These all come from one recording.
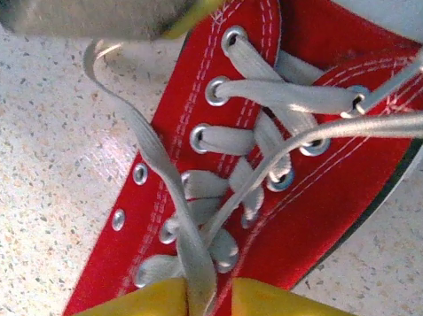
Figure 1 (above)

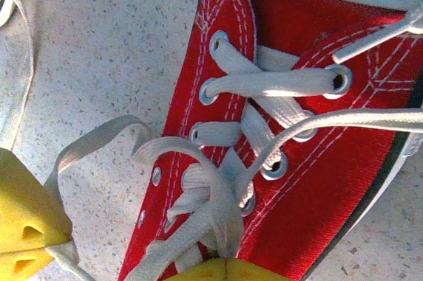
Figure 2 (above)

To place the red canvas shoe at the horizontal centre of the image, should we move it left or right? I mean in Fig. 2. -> left
